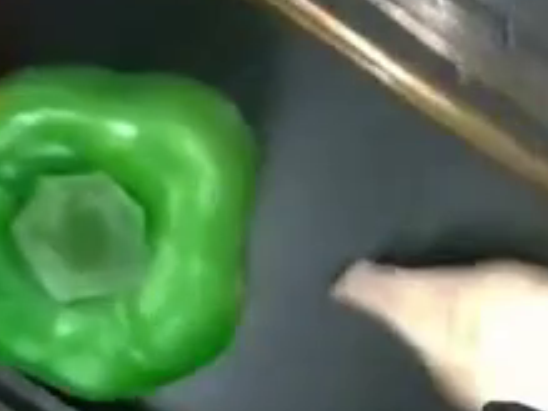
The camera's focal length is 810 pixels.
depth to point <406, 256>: 243 mm.
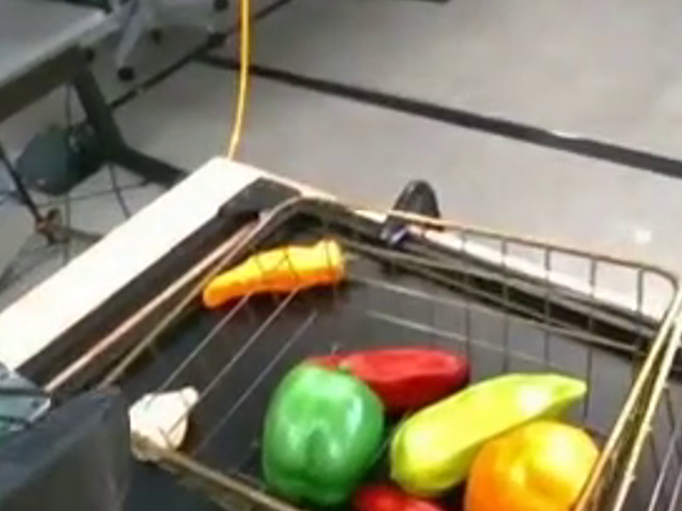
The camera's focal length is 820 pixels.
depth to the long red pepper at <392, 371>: 558 mm.
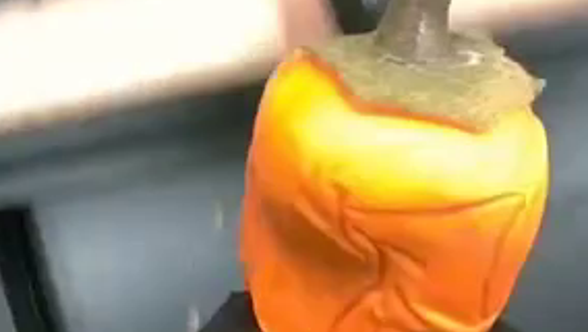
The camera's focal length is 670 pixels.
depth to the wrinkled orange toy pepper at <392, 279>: 73 mm.
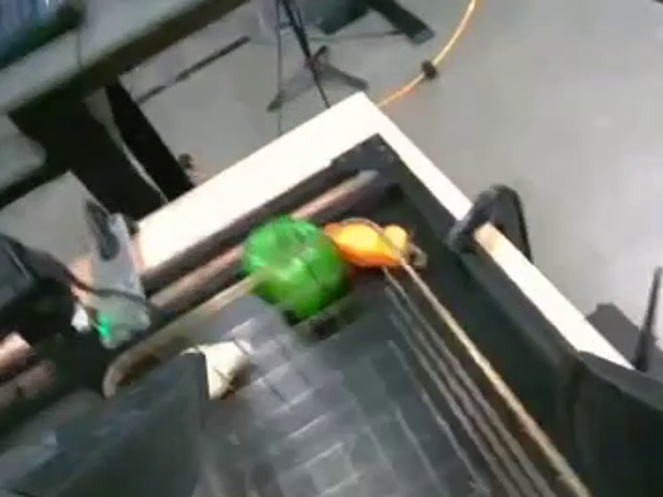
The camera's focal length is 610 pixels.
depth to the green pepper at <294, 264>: 504 mm.
